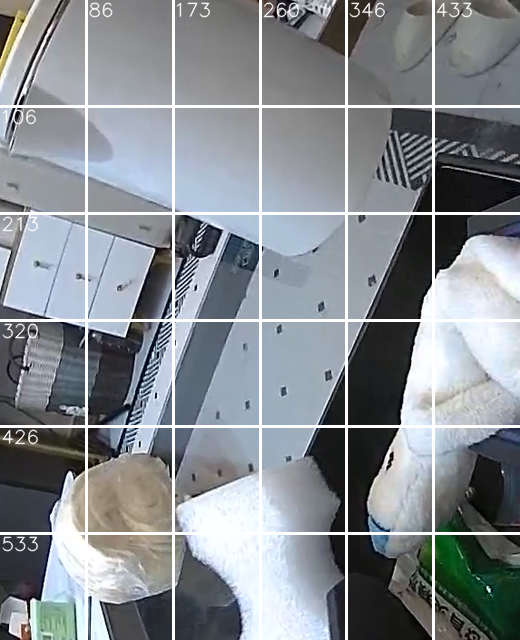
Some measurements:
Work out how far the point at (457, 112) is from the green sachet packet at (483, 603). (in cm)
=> It comes to 24.5 centimeters.
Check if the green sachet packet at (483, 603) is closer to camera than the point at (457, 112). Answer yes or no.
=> Yes
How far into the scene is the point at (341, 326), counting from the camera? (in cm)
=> I'd say 32.3 centimeters.
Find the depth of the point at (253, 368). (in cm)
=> Close to 39.9 centimeters.
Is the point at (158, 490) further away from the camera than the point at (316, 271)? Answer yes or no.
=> Yes
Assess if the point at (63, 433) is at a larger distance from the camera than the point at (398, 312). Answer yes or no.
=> Yes
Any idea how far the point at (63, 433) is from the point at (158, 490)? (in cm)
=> roughly 211.0 centimeters
